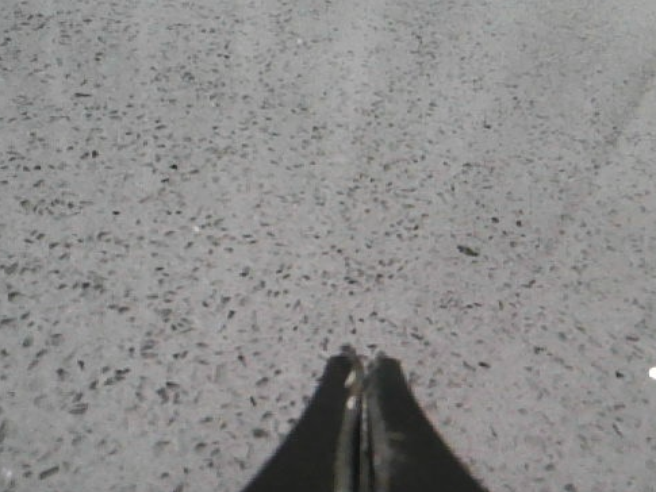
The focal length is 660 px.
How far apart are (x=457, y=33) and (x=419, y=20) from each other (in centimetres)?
1.7

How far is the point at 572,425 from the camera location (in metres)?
0.152

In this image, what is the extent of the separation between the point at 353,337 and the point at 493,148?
0.099 m

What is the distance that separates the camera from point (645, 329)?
177 millimetres

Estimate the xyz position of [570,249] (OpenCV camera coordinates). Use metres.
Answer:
(0.072, 0.001, 0.194)

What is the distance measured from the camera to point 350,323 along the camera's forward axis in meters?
0.162

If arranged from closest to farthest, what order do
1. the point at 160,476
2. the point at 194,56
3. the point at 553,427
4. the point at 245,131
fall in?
the point at 160,476 < the point at 553,427 < the point at 245,131 < the point at 194,56

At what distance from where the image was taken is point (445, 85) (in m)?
0.247

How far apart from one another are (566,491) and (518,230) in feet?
0.261

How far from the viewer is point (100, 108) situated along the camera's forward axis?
20.2 cm

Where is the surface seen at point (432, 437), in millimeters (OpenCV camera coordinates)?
(14, 25, 86)

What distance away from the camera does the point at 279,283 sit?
167 mm

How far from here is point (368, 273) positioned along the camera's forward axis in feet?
0.571

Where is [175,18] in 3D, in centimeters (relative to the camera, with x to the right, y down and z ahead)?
(-5.6, -8.4, 24.5)

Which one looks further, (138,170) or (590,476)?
(138,170)

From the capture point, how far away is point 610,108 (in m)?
0.256

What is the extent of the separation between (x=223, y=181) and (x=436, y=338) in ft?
0.245

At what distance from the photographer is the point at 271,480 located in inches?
3.07

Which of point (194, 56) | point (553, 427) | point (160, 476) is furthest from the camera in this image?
point (194, 56)

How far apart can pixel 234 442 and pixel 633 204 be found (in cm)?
15.3

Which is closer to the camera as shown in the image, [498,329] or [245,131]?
[498,329]

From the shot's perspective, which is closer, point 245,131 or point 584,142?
point 245,131

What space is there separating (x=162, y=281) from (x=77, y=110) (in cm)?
7.1
